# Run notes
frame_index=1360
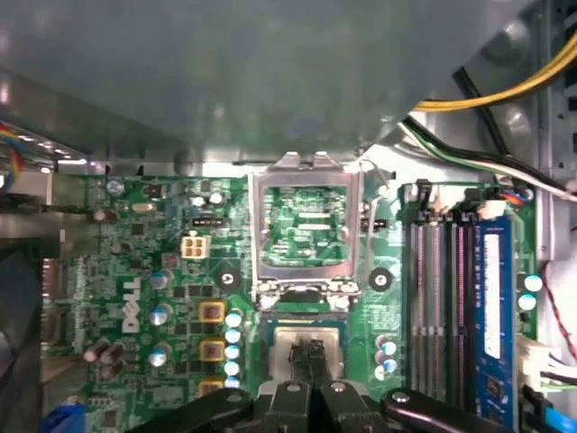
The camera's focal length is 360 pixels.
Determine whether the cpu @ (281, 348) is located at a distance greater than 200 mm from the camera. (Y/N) N.
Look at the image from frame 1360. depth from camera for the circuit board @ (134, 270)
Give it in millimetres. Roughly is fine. 173
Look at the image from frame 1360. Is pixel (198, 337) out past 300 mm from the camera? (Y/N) N.
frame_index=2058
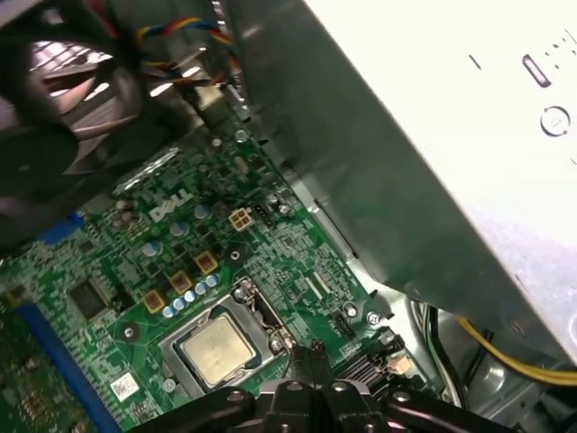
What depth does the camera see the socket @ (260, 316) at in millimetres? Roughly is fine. 204
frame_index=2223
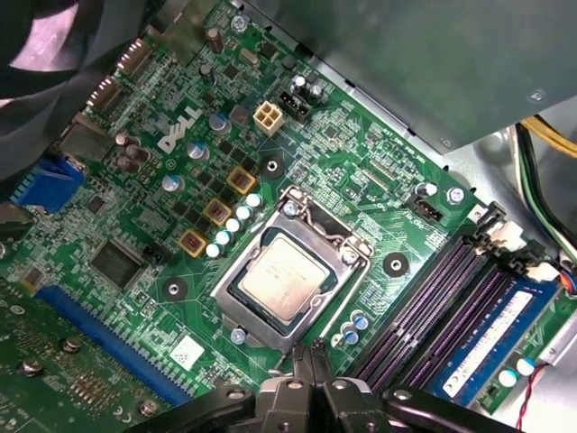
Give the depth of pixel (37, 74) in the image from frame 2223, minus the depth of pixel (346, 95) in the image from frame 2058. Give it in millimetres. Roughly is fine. 25
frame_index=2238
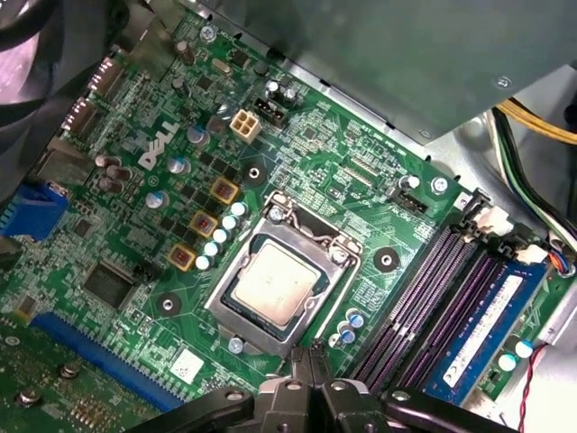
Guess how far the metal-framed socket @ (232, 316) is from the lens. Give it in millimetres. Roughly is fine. 166
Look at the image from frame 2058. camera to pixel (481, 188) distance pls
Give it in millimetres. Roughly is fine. 70
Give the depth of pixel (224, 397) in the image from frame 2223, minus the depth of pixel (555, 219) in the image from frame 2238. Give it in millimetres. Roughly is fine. -65
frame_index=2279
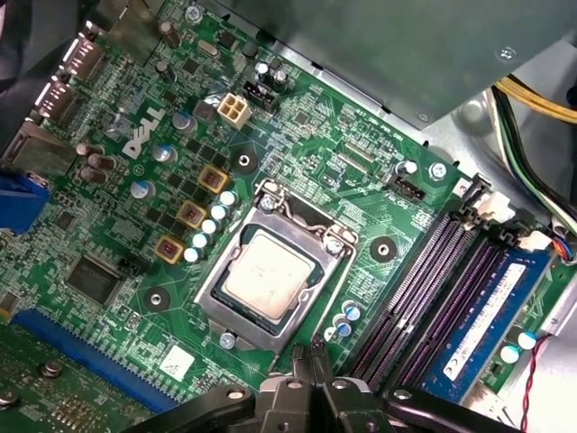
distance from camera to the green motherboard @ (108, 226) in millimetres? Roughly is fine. 164
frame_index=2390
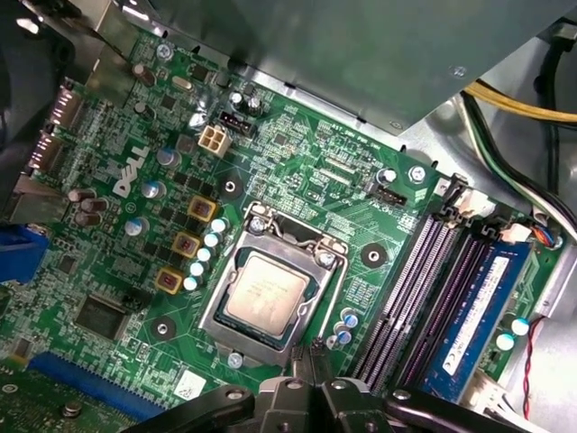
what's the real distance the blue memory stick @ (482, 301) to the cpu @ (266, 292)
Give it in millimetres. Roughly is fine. 93
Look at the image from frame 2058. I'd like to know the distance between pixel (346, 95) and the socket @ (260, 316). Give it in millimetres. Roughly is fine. 150
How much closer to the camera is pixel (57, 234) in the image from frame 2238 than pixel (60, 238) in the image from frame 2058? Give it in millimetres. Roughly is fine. 35
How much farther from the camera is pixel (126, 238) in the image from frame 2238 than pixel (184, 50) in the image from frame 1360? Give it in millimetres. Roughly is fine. 101
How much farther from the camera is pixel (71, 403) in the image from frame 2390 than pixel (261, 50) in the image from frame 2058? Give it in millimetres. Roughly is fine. 25
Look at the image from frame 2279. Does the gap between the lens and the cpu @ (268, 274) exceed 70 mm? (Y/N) Y.
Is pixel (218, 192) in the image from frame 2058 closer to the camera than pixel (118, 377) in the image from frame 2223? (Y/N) N.
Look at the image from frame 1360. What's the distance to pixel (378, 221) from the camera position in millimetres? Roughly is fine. 177
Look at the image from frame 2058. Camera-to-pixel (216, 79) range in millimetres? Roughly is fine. 167
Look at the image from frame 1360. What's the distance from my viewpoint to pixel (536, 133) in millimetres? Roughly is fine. 193
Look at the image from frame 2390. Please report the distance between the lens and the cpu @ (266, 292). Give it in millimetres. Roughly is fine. 165
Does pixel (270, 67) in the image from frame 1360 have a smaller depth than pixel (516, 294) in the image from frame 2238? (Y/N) Y.
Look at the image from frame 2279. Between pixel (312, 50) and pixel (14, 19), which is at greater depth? pixel (312, 50)
